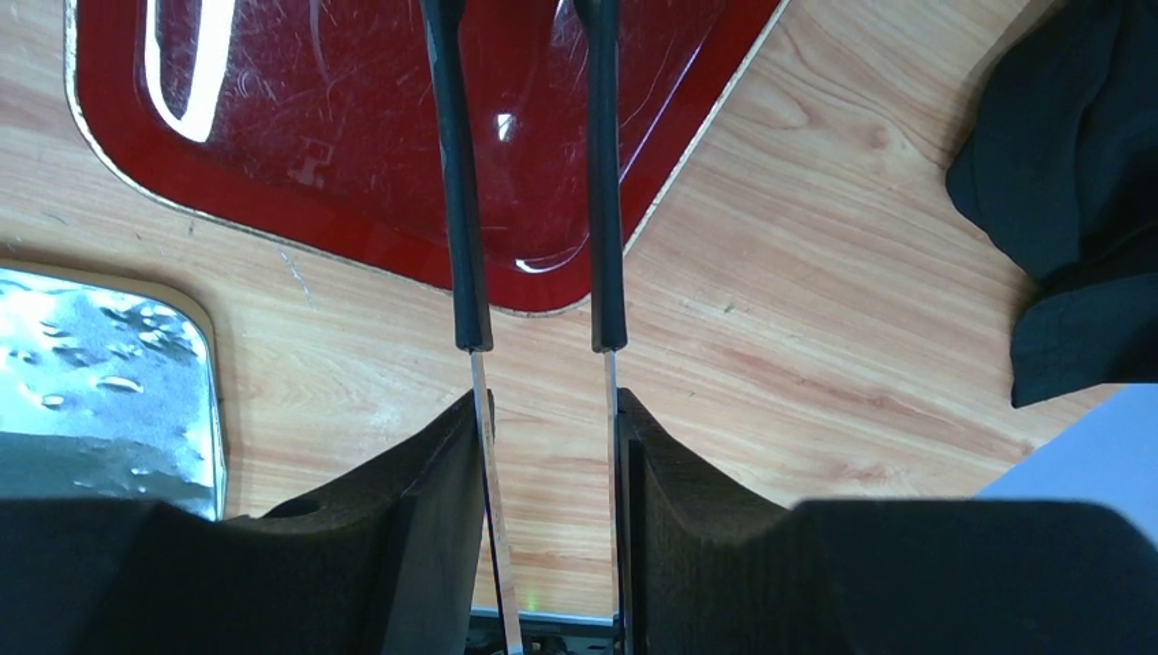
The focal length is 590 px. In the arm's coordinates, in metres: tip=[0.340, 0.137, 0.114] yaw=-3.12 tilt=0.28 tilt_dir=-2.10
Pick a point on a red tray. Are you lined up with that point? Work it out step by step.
Red tray: at (254, 103)
Where the gripper would land: (523, 233)
Error right in the picture: about -0.080 m
Error up in the picture: about 0.054 m
Picture right, in the arm's axes = (cos(yaw), sin(yaw)) = (cos(-3.12), sin(-3.12)) = (-1.000, -0.022)
Picture up, in the arm's axes = (-sin(yaw), cos(yaw)) = (0.022, -1.000)
Move = error right * picture right + error up * picture up = -0.080 * (-1.000, -0.022) + 0.054 * (0.022, -1.000) = (0.081, -0.052) m
Goal = tip + move = (0.340, 0.137) + (0.081, -0.052) = (0.421, 0.085) m
Length of the move = sqrt(0.081^2 + (-0.052)^2) = 0.096 m
Lined up (within 0.02 m)? 0.096 >= 0.02, so no
